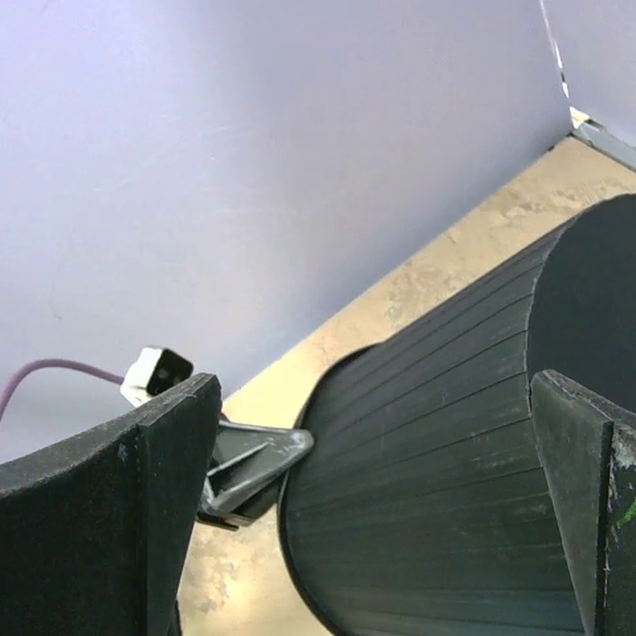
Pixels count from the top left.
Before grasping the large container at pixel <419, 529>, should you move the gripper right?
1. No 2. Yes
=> 2
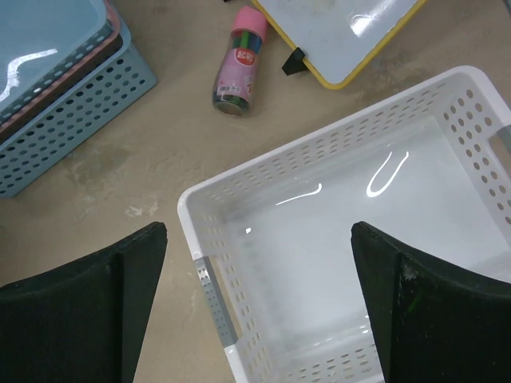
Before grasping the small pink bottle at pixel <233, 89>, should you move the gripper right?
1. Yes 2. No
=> 2
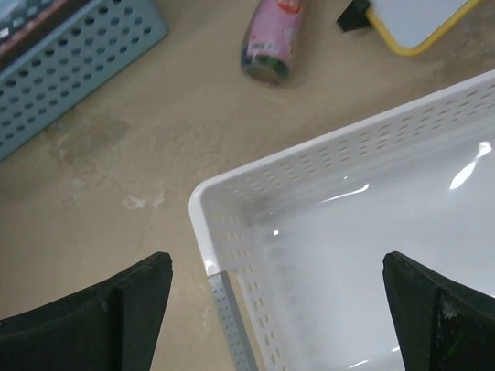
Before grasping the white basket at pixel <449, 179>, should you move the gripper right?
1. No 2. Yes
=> 2
